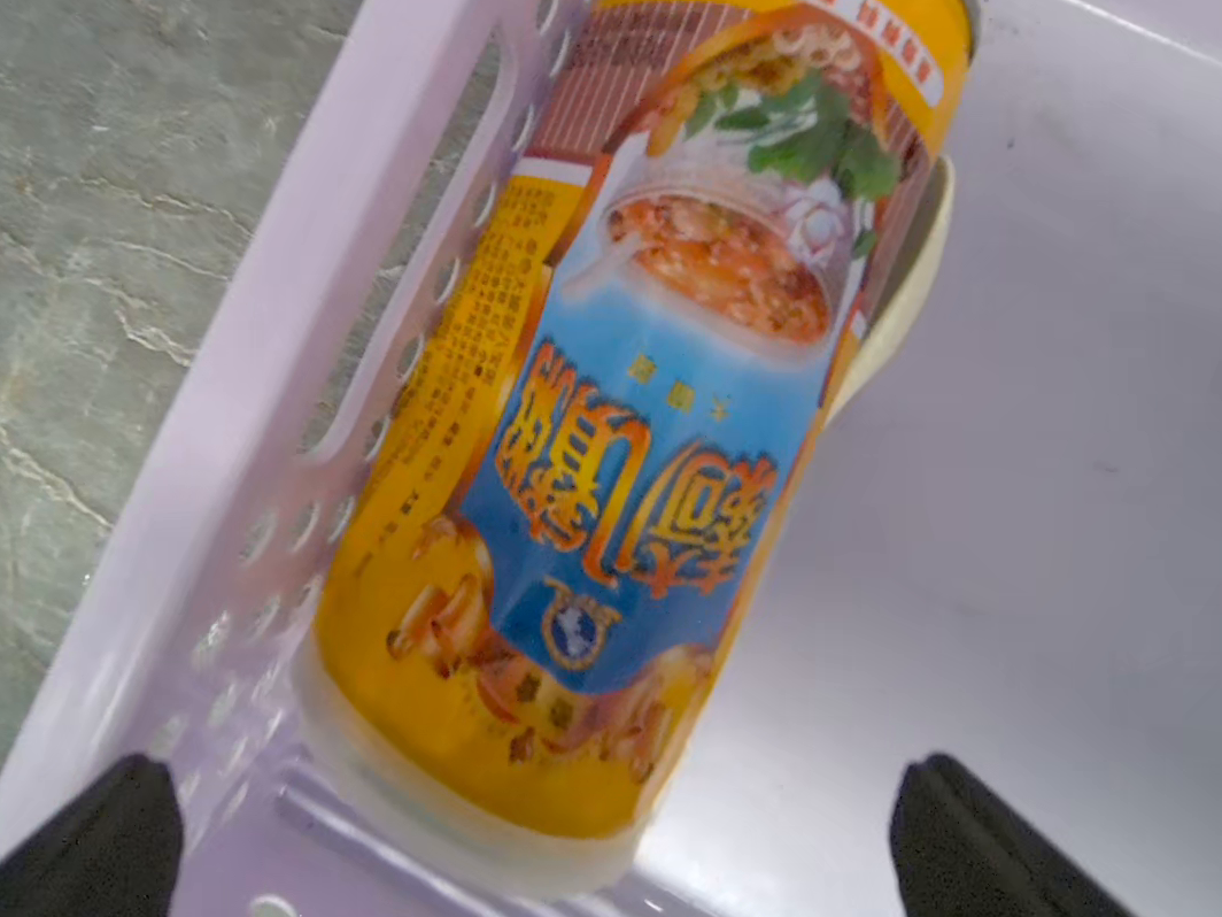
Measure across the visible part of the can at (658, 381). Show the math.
Actual span ≈ 5.9 cm
Opposite edges: (461, 284), (808, 456)
Apparent span = √((808 − 461)² + (456 − 284)²) = 387 px
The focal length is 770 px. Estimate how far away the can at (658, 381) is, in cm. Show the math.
Depth = focal length × actual span ÷ apparent span = 770 × 5.9 ÷ 387 = 11.7 cm
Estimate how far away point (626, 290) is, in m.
0.111
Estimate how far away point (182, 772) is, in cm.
11.7
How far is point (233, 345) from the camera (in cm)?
8.8
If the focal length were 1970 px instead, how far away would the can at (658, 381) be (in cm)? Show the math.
Depth = focal length × actual span ÷ apparent span = 1970 × 5.9 ÷ 387 = 30.0 cm
